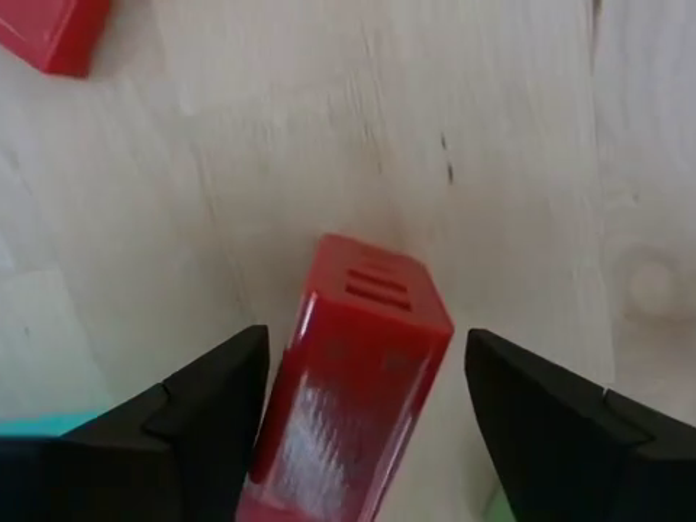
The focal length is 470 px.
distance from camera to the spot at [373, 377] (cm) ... 8.0
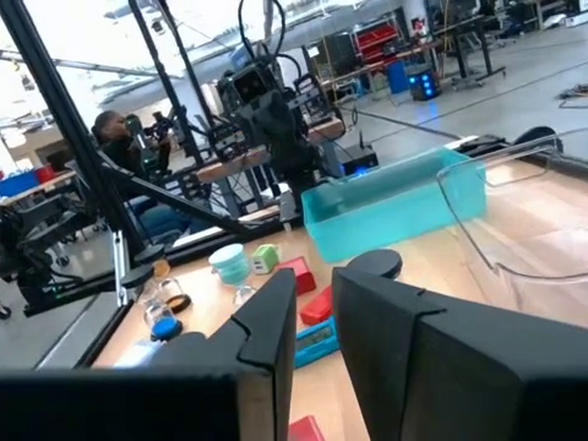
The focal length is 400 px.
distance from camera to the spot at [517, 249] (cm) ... 44.8
